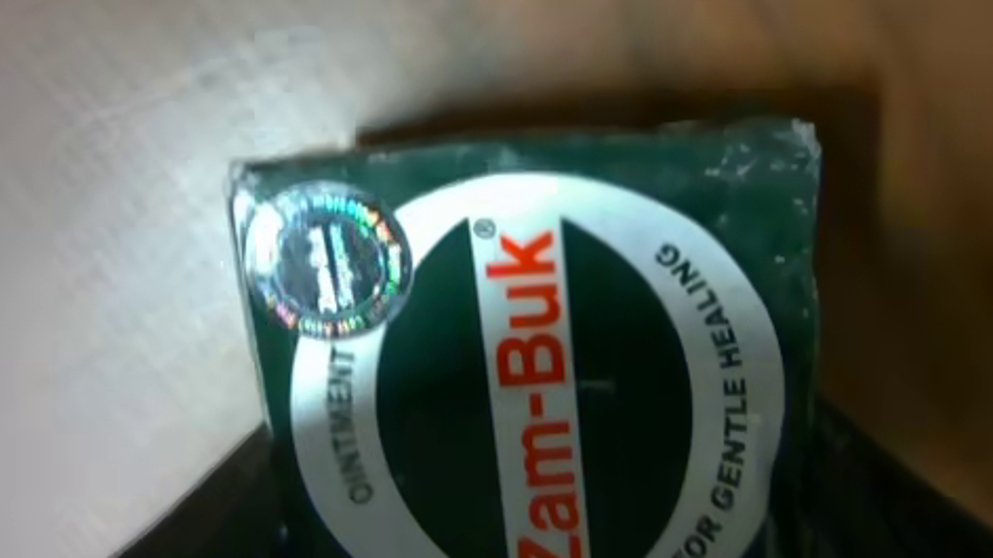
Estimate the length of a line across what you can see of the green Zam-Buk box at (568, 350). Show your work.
True size ≈ 5.8 cm
Opposite edges: (256, 352), (813, 349)
Size in the image = √((813 − 256)² + (352 − 349)²) = 557 px
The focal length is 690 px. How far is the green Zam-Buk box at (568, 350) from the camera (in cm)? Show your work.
Distance = focal length × true size / size in the image = 690 × 5.8 / 557 = 7.2 cm
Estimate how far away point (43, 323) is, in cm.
11.3
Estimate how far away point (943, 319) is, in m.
0.093
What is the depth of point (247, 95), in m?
0.100
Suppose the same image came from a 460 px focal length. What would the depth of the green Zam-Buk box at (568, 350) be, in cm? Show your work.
Distance = focal length × true size / size in the image = 460 × 5.8 / 557 = 4.8 cm
